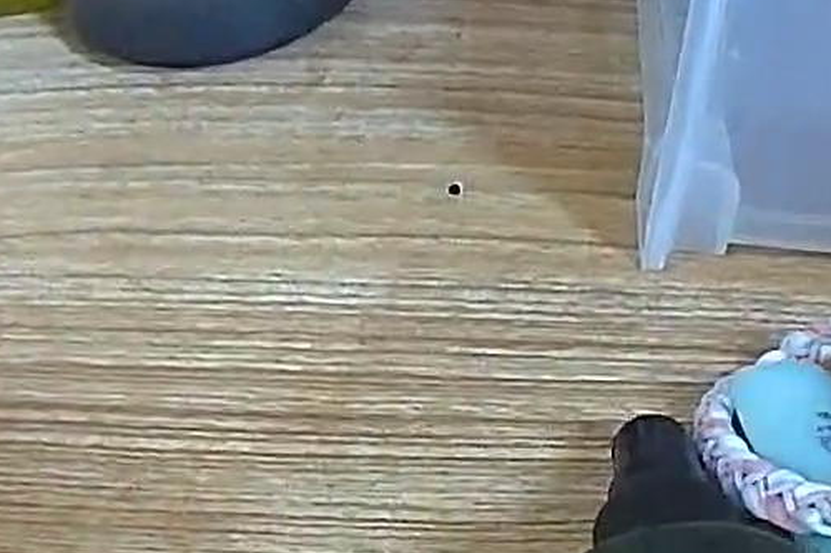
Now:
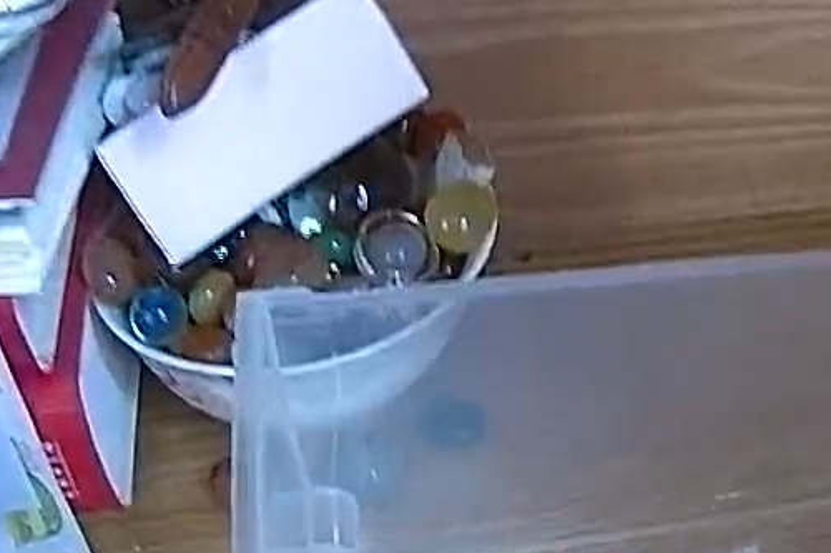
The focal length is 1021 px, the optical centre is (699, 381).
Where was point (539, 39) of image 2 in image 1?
out of view
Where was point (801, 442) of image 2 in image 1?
out of view
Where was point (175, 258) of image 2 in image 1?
out of view
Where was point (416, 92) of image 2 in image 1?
out of view
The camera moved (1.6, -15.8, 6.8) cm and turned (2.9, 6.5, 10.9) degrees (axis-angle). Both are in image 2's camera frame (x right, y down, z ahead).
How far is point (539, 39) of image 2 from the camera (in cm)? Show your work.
Same point in image 1: out of view, so can't triangulate
Depth ≈ 29.5 cm
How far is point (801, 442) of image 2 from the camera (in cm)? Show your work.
Same point in image 1: out of view, so can't triangulate
Depth ≈ 27.5 cm
